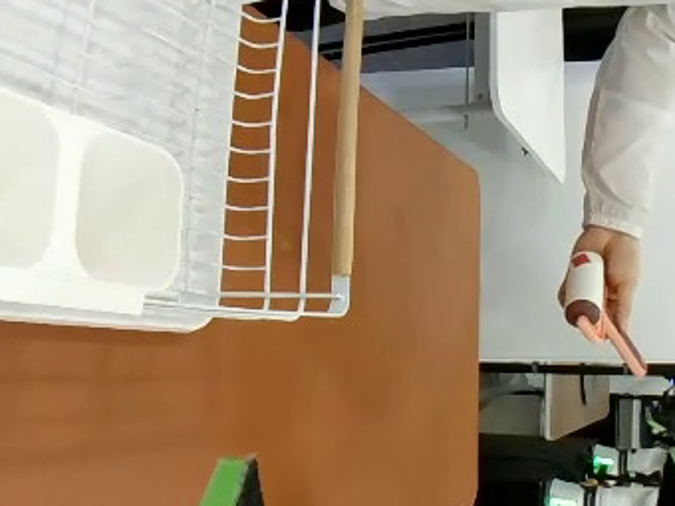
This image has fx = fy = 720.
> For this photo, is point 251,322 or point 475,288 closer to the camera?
point 251,322
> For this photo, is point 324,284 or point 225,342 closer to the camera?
point 225,342
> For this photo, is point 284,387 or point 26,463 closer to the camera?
point 26,463
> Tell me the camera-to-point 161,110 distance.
0.545 m
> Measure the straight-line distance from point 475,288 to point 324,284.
0.486 m
